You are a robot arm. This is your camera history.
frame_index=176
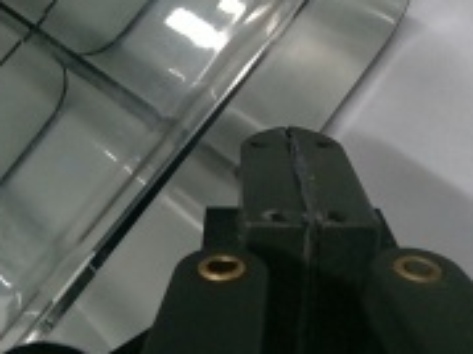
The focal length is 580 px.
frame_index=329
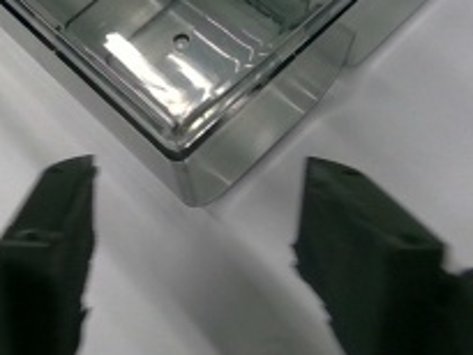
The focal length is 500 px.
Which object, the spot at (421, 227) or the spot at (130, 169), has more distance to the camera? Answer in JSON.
{"answer": "spot at (130, 169)"}

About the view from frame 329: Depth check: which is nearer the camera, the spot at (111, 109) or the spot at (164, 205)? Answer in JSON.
{"answer": "spot at (111, 109)"}

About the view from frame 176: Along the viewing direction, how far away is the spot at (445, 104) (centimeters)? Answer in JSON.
{"answer_cm": 12.4}

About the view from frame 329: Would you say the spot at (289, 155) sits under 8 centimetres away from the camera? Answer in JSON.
{"answer": false}

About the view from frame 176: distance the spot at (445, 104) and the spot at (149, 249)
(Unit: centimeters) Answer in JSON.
{"answer_cm": 7.3}

